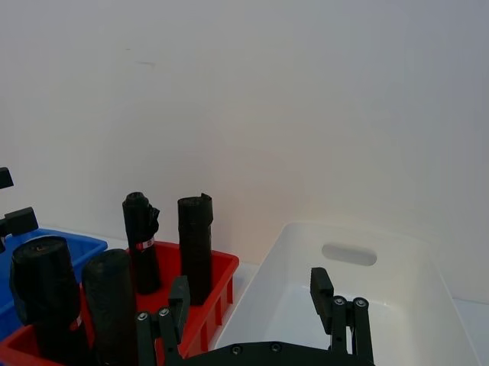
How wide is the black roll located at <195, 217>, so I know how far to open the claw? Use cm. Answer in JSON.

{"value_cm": 4.3}

